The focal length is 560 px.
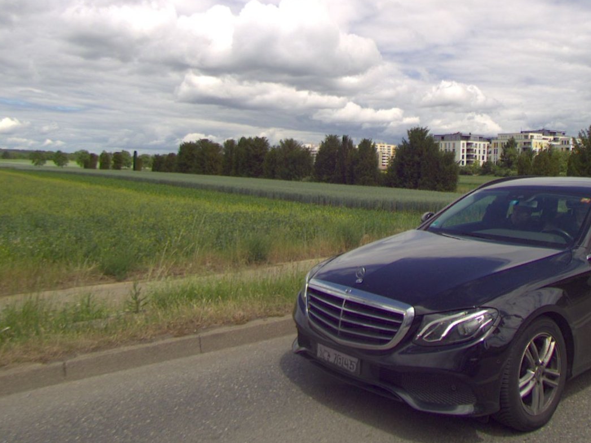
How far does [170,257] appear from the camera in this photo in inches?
503

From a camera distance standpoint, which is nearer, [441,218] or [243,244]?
[441,218]

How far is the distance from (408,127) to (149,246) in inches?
1507

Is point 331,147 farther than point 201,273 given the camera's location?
Yes

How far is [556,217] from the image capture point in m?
6.05

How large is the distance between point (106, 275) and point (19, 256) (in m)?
1.63

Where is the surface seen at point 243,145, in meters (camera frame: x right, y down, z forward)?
(-6.77, -9.81, 74.44)

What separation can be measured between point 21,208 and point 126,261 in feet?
34.0

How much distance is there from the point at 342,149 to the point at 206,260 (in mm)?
44329

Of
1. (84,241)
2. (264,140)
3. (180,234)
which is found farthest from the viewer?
(264,140)

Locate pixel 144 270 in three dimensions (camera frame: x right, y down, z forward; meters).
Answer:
(-3.13, 0.98, 12.29)

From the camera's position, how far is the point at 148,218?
16.2 metres

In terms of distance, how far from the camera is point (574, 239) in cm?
388

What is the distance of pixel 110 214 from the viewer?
670 inches

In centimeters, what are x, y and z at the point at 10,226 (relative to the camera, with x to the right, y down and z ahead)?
(-697, 8, 1464)

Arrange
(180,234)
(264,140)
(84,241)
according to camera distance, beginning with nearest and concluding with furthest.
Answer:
(84,241) → (180,234) → (264,140)

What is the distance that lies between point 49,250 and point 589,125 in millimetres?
33131

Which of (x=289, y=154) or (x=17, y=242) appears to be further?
(x=289, y=154)

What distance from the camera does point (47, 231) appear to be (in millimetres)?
15044

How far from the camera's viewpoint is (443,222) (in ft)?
16.5

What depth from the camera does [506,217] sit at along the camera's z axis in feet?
17.7

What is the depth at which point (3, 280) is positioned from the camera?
10.8m

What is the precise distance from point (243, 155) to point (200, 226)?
59.5 m
